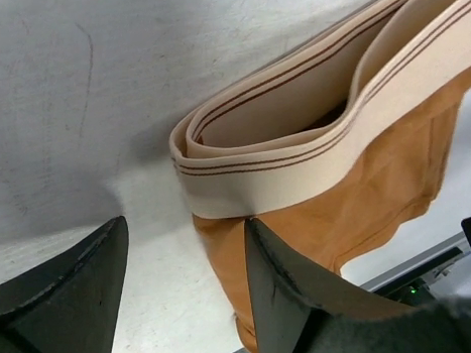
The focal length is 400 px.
For someone being photographed and looking back at this camera, is the brown fabric at x=391, y=185 on their left or right? Answer in JSON.
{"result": "left"}
If the camera image were mistakenly flipped horizontally, would the underwear at x=327, y=144 appear to the left or right of the gripper? Answer in JSON.
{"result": "left"}
From the camera's view, which side of the gripper is the underwear at x=327, y=144 on, left or right? Answer in JSON.
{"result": "right"}
